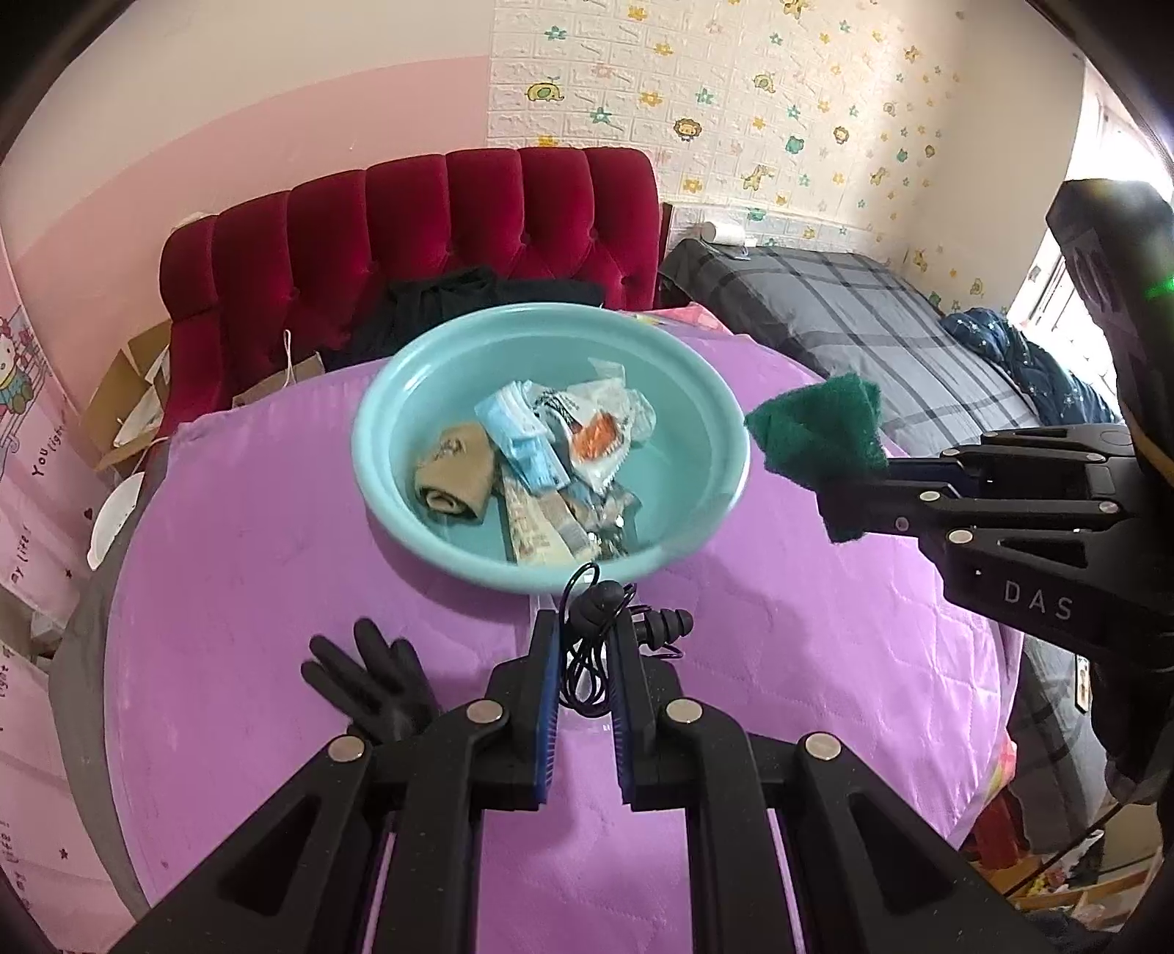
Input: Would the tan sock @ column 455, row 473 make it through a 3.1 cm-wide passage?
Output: no
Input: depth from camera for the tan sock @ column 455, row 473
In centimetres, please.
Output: 30.6 cm
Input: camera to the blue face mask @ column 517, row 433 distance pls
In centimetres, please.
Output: 29.9 cm
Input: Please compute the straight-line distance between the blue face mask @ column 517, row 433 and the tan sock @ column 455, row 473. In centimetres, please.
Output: 5.3 cm
